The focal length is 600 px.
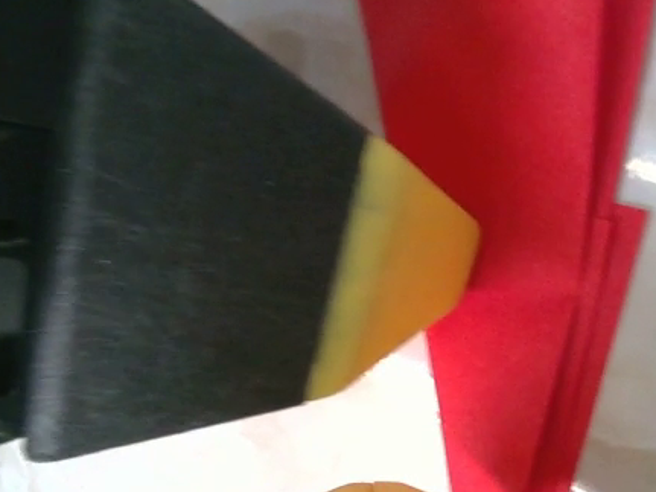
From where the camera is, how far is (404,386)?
117mm

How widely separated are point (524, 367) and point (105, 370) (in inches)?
2.74

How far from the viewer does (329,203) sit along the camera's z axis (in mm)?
62

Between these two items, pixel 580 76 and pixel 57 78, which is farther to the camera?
pixel 580 76

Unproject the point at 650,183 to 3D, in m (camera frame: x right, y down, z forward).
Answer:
(0.048, -0.009, 0.085)

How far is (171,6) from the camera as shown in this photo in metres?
0.05

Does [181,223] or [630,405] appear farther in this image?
[630,405]

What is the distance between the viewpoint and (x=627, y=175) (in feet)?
0.29

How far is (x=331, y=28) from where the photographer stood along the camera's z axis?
0.398 ft

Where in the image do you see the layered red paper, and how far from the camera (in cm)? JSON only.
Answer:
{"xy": [510, 186], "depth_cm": 9.9}

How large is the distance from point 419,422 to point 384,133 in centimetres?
5.7

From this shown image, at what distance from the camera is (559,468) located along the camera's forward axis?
0.10 m

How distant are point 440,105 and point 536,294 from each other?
37 mm

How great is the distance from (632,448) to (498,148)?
2.09 inches

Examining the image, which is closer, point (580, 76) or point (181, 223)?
point (181, 223)

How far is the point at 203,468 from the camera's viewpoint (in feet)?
0.53

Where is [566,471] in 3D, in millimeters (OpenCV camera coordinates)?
(40, 38, 96)

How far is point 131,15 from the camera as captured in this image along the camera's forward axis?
5.2cm
